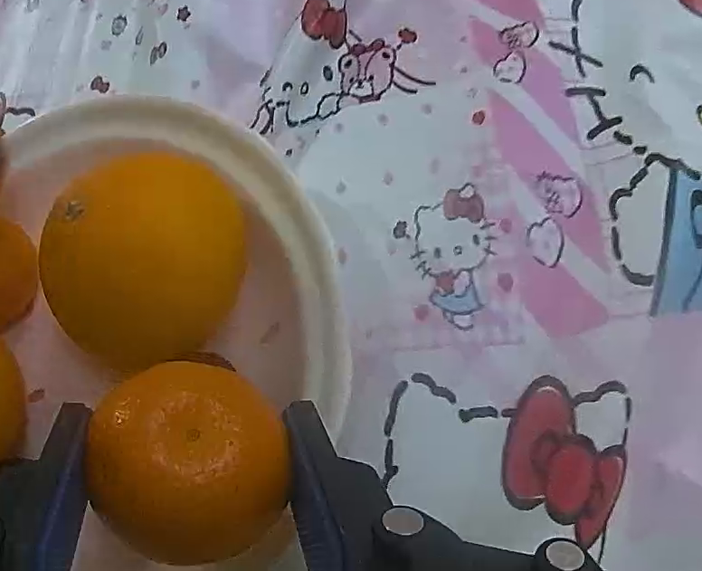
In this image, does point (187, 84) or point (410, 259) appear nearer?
point (410, 259)

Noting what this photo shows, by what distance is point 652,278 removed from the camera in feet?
0.434

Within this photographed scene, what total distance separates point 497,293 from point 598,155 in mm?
51

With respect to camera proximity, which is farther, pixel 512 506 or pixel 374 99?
pixel 374 99

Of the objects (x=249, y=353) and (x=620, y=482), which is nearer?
(x=620, y=482)

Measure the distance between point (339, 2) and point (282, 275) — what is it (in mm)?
105

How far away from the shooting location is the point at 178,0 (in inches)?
7.70

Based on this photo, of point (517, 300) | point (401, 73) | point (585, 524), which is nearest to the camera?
point (585, 524)

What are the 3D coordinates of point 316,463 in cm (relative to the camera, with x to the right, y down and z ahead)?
(-0.5, 3.1, 9.5)

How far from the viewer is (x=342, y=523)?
8.0 centimetres

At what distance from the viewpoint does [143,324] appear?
0.140 meters

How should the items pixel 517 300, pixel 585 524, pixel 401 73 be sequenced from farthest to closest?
pixel 401 73 → pixel 517 300 → pixel 585 524

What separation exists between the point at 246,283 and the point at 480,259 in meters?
0.069

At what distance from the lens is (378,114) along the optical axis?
0.581 ft

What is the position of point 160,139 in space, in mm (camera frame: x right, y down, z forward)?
(-62, -49, 175)

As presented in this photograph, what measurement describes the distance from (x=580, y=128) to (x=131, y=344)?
0.144 m

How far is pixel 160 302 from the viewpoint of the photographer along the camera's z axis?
0.139 metres

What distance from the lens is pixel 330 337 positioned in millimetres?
144

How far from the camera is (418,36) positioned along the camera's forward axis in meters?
0.182

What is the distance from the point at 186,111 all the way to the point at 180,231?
5.4 cm

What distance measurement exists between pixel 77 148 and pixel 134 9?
0.245 ft

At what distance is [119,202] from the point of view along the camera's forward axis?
0.136 meters

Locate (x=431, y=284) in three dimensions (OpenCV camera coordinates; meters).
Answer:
(0.022, 0.000, 0.152)
